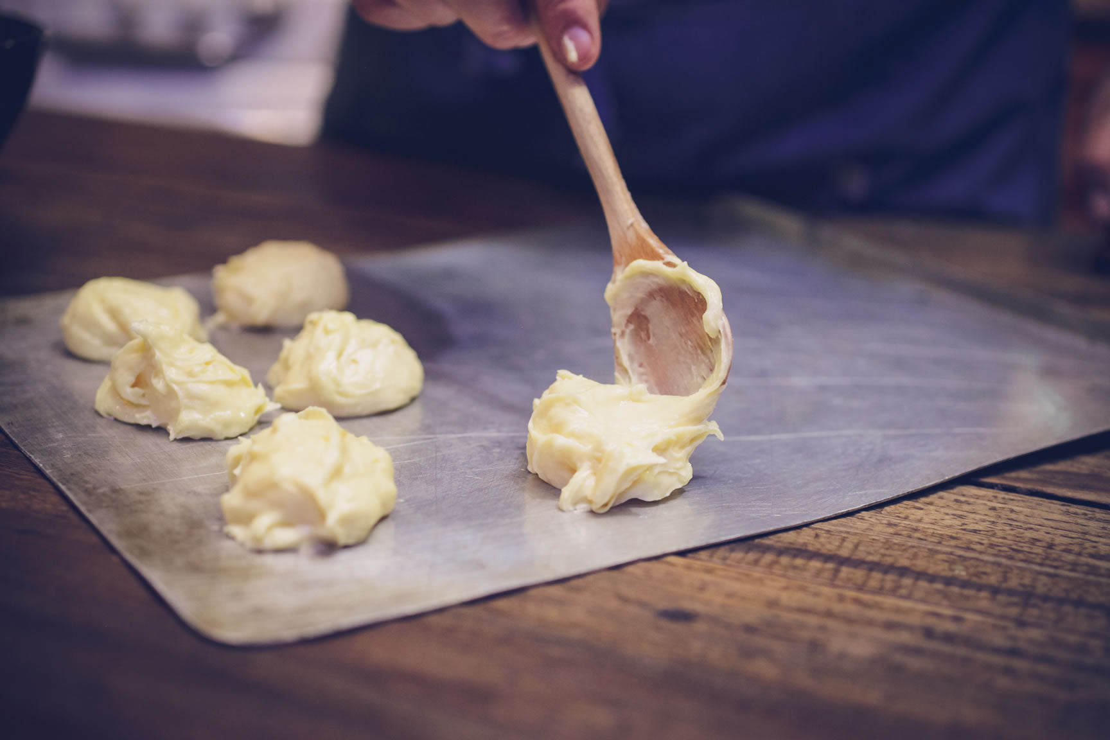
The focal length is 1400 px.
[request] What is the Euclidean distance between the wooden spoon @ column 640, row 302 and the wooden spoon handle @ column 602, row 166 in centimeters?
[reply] 7
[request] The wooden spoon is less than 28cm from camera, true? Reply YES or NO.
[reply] NO
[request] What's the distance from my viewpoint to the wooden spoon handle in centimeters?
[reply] 64
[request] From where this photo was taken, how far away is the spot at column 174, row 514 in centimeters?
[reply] 53
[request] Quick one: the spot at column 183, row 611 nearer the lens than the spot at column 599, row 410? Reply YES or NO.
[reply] YES
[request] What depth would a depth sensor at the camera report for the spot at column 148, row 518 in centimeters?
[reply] 53
